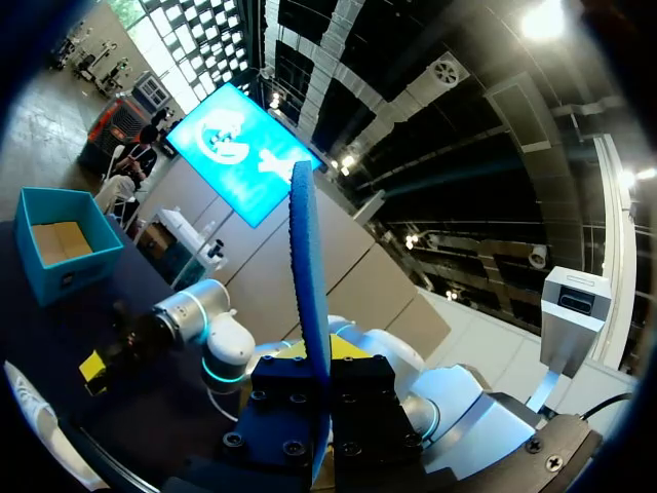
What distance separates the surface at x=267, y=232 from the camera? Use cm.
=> 207.2 centimetres
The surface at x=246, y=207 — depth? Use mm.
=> 1360 millimetres
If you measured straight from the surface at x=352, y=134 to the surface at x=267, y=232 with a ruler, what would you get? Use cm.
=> 512.9 centimetres
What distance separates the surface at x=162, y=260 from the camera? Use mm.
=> 1487 millimetres
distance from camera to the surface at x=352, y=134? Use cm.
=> 575.6 centimetres
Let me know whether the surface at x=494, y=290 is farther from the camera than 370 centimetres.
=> yep
